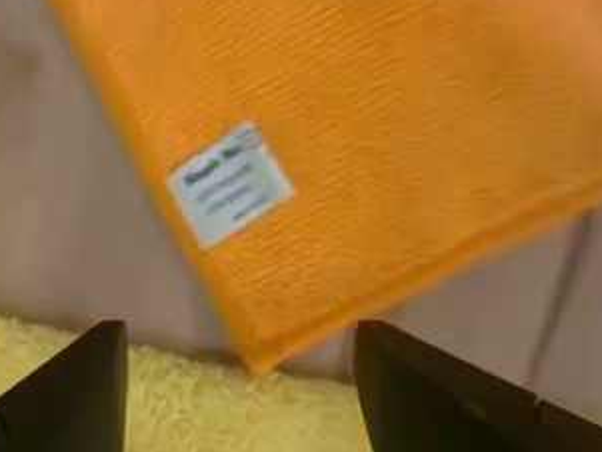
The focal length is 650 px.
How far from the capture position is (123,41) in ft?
0.493

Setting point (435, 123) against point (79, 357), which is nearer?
point (79, 357)

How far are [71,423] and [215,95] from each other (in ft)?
0.329

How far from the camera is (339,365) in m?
0.164

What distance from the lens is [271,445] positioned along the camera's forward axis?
0.161 metres

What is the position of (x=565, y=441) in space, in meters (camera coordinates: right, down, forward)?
(0.027, 0.022, 0.072)

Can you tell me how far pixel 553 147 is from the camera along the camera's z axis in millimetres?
155

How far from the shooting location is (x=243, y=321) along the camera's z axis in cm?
16.0

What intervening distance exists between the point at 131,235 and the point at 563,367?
0.108 meters

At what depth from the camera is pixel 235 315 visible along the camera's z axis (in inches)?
6.30

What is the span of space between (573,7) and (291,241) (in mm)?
78

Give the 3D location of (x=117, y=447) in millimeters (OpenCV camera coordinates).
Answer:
(-26, 31, 89)

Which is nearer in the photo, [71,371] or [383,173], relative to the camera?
[71,371]

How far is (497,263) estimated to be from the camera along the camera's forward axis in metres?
0.161

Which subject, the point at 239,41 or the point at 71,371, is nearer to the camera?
the point at 71,371

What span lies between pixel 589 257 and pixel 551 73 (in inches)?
1.69

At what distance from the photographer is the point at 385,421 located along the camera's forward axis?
98mm

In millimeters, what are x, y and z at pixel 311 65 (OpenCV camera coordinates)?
(2, -36, 151)

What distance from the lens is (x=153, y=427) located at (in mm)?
159

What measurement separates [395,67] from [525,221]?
0.046 metres

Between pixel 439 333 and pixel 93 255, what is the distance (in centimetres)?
8.7
